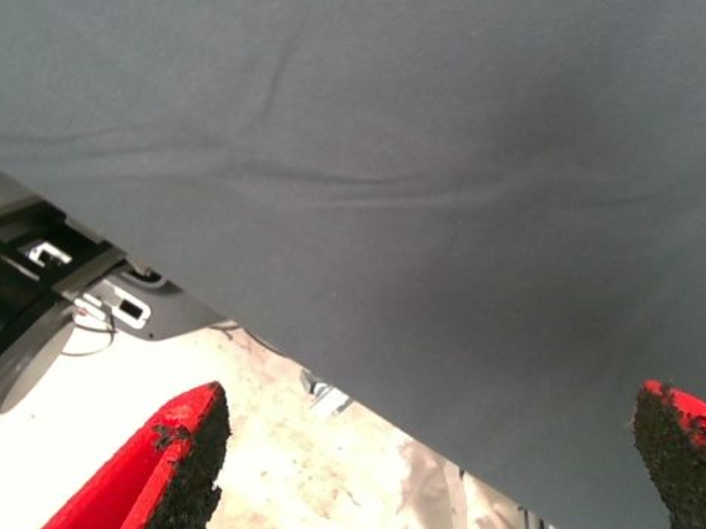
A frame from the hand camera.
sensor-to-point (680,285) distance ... 19 cm
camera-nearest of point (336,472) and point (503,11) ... point (503,11)
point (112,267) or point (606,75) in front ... point (606,75)
